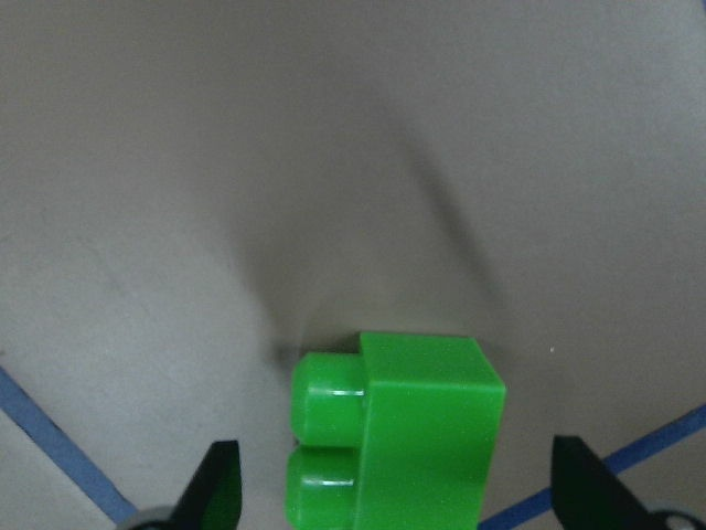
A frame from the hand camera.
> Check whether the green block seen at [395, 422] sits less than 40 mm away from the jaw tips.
Yes.
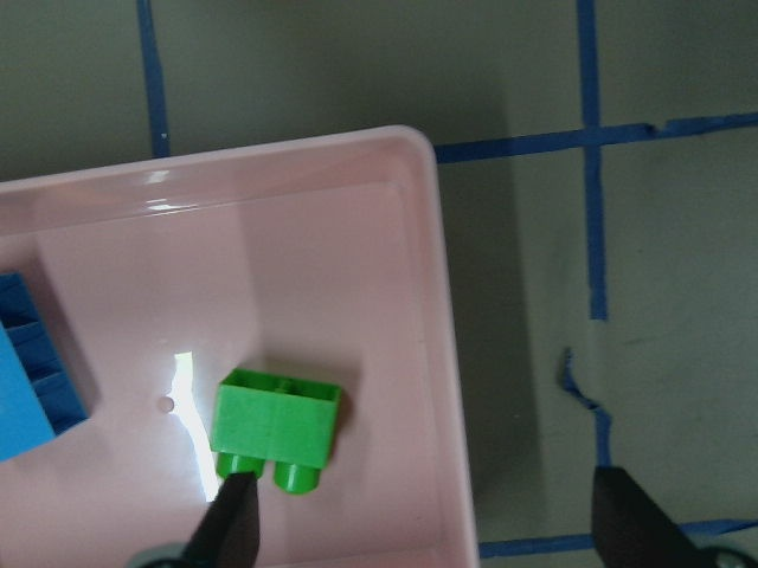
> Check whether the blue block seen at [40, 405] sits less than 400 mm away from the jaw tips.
Yes.
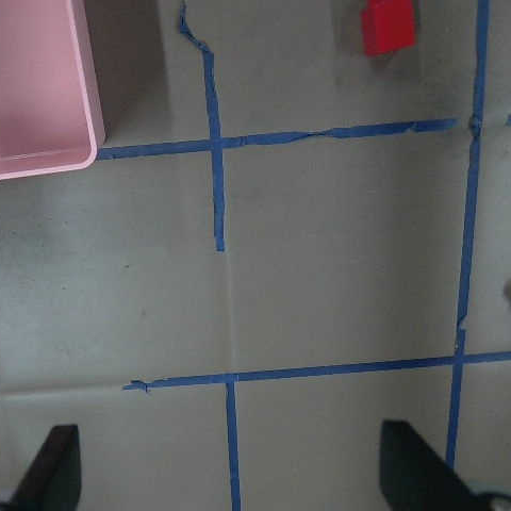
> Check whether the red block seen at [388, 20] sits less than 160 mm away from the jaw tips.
No.
